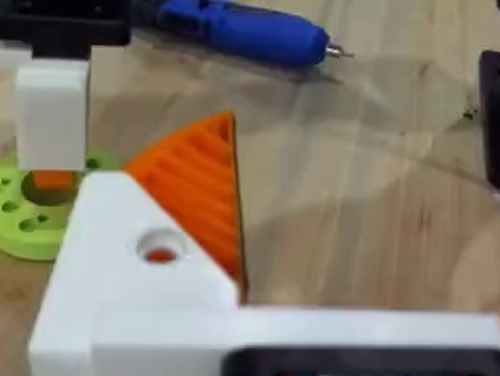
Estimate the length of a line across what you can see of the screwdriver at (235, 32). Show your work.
Physical size ≈ 4.7 cm
Opposite edges: (230, 56), (241, 4)
Apparent size = √((241 − 230)² + (56 − 4)²) = 53 px
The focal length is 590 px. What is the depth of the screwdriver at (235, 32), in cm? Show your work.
Depth = focal length × physical size ÷ apparent size = 590 × 4.7 ÷ 53 = 52.3 cm
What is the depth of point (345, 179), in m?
0.417
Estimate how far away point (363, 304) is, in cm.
33.3
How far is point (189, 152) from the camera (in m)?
0.144
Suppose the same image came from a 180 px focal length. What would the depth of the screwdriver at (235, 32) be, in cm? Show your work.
Depth = focal length × physical size ÷ apparent size = 180 × 4.7 ÷ 53 = 16.0 cm
